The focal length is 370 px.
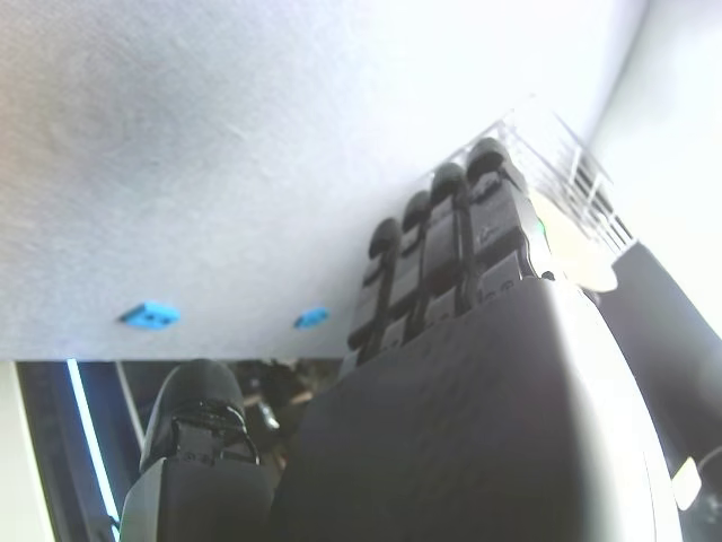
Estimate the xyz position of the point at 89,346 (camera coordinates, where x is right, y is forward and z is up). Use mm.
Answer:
(-276, 343, -54)

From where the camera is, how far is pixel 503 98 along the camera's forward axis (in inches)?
13.10

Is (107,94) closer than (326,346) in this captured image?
Yes

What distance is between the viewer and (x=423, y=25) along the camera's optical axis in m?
0.223

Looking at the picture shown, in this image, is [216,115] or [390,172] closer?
[216,115]

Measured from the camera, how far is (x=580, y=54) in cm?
33.6

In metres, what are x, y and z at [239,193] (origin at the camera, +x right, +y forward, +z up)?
(-0.105, 0.267, 0.068)

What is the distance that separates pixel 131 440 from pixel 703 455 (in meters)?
0.867

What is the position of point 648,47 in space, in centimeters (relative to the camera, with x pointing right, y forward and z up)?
(25.7, 35.6, 23.6)

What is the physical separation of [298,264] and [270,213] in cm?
10.7

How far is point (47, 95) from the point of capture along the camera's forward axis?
15.5 cm

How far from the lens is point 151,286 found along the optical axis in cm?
31.3

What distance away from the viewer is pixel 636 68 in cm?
38.4

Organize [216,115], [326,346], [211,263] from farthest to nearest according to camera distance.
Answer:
1. [326,346]
2. [211,263]
3. [216,115]

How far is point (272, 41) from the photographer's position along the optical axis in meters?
0.186

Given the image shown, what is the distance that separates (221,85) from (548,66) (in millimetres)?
280

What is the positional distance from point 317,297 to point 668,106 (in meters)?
0.466

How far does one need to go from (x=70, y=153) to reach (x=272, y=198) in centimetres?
12.7

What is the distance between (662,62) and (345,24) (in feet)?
1.117

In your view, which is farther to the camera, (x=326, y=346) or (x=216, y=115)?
(x=326, y=346)

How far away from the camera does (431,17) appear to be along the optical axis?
221mm

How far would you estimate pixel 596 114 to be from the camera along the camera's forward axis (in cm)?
46.2

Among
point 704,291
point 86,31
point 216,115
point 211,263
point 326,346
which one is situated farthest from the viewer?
point 326,346
